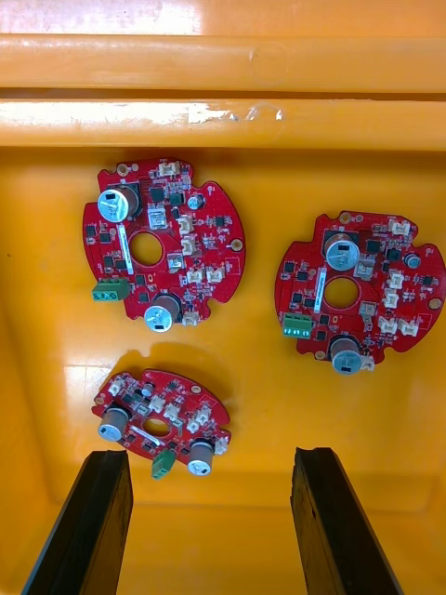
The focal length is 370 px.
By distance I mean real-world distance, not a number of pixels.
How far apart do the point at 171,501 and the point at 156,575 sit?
5.0 centimetres

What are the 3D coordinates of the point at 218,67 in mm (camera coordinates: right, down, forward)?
(1, -71, 116)

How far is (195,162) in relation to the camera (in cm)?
18.8

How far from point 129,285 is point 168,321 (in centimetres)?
3.4

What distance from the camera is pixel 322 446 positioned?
0.26 metres

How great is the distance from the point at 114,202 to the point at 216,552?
0.26m

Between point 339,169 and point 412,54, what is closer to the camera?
point 412,54

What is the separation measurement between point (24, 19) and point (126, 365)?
0.632ft

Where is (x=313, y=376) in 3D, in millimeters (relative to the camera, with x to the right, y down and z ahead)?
(65, 58, 238)

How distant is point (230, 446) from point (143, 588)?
10.8cm

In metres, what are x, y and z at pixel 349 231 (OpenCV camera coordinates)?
(0.071, -0.030, 0.191)

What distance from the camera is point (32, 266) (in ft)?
0.71

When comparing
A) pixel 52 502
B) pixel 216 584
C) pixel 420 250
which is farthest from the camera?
pixel 52 502

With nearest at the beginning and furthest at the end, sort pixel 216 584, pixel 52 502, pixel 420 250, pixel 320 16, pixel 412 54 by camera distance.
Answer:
pixel 412 54, pixel 320 16, pixel 420 250, pixel 216 584, pixel 52 502

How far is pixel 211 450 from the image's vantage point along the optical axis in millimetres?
248

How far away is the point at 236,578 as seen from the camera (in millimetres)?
250

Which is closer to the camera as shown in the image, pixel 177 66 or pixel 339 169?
pixel 177 66

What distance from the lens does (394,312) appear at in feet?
0.66

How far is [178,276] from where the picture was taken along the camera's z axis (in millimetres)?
202

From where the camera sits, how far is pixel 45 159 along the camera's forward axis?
19.1 cm

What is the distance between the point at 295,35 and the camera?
16.5 cm

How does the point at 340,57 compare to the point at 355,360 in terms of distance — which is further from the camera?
the point at 355,360
